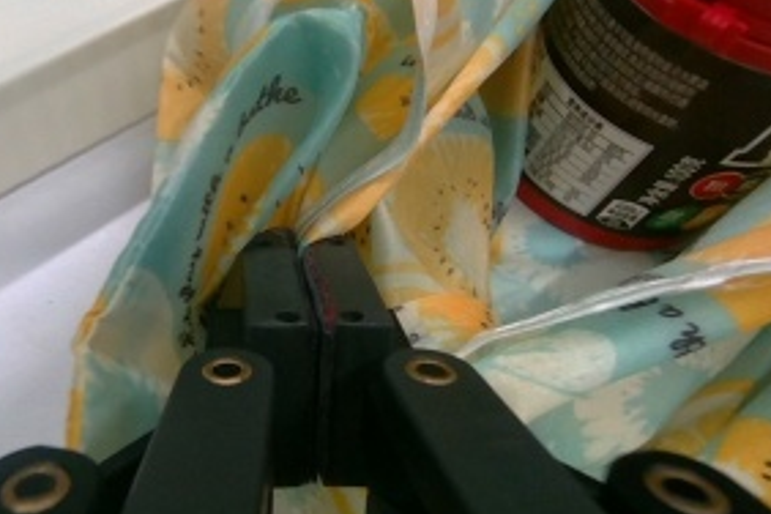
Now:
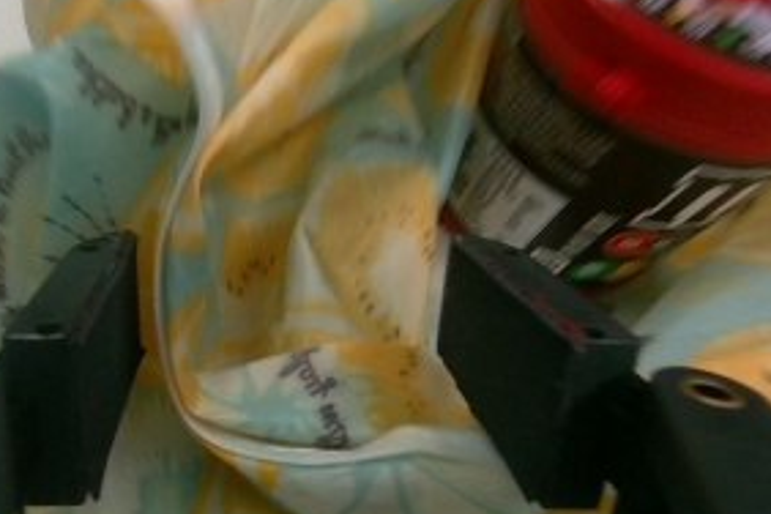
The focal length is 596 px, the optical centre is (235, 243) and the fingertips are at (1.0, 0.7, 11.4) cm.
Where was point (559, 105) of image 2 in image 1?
[645, 48]
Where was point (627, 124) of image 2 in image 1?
[731, 56]
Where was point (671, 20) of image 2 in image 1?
out of view
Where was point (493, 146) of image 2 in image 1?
[568, 97]
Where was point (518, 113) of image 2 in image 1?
[597, 61]
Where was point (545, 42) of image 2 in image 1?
out of view
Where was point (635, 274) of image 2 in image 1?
[714, 219]
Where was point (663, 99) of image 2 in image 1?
[770, 28]
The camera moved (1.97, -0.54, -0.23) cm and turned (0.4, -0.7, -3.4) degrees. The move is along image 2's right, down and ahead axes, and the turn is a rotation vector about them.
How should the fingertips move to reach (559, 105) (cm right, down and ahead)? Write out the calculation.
Same point in image 1: (645, 48)
Lens distortion: small
With the camera's turn undone = (645, 48) rotated by (-0.4, 0.7, 3.4) degrees = (666, 76)
Shift in x = 666 - 559 = 107 px
Pixels from centre = 666 - 235 = 431 px
Depth = (focal length * move right - pixels from centre * move ahead) / shift = (596 * 1.97 - 431 * (-0.23)) / 107 = (1174.12 - (-99.13)) / 107 = 1273.25 / 107 = 11.9 cm
Right of the camera = (x - centre x) * depth / focal length = (559 - 235) * 11.9 / 596 = 6.5 cm
Down from the camera = (y - centre y) * depth / focal length = (105 - 243) * 11.9 / 596 = -2.8 cm
From the fingertips = (right, down, depth) - fingertips = (6.5, -2.8, 11.9) - (1.0, 0.7, 11.4) = (5.5, -3.5, 0.5) cm
Between the fingers? no
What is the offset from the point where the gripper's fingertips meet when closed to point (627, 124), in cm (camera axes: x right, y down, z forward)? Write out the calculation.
Same point in image 1: (731, 56)
Lens distortion: small
With the camera's turn undone = (731, 56) rotated by (-0.4, 0.7, 3.4) degrees = (753, 89)
Shift in x = 753 - 627 = 126 px
Pixels from centre = 753 - 235 = 518 px
Depth = (focal length * move right - pixels from centre * move ahead) / shift = (596 * 1.97 - 518 * (-0.23)) / 126 = (1174.12 - (-119.14)) / 126 = 1293.26 / 126 = 10.3 cm
Right of the camera = (x - centre x) * depth / focal length = (627 - 235) * 10.3 / 596 = 6.8 cm
Down from the camera = (y - centre y) * depth / focal length = (124 - 243) * 10.3 / 596 = -2.1 cm
From the fingertips = (right, down, depth) - fingertips = (6.8, -2.1, 10.3) - (1.0, 0.7, 11.4) = (5.8, -2.8, -1.1) cm
Between the fingers? no
